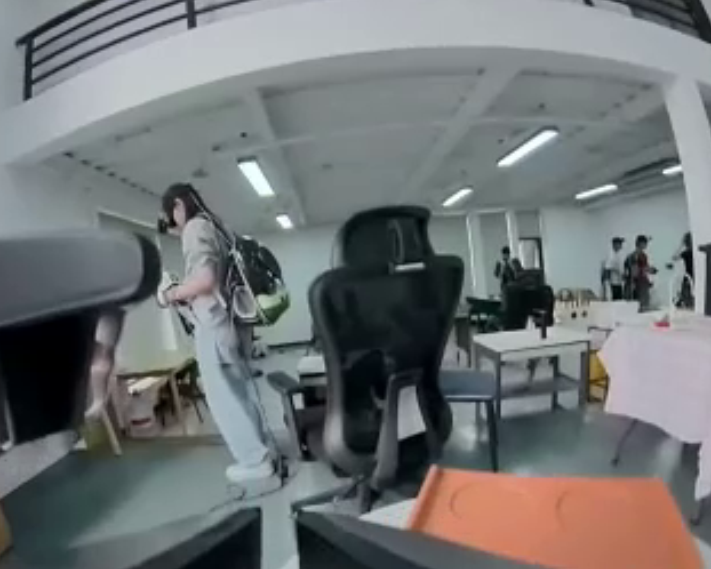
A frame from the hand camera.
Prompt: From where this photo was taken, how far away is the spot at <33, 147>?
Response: The depth is 1.91 metres.

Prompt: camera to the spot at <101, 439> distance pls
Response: Looks like 2.39 metres.

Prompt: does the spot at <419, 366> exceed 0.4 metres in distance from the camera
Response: Yes

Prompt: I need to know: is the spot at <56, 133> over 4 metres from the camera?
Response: No

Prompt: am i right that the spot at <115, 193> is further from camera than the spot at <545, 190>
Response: No

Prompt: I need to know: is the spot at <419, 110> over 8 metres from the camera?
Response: No

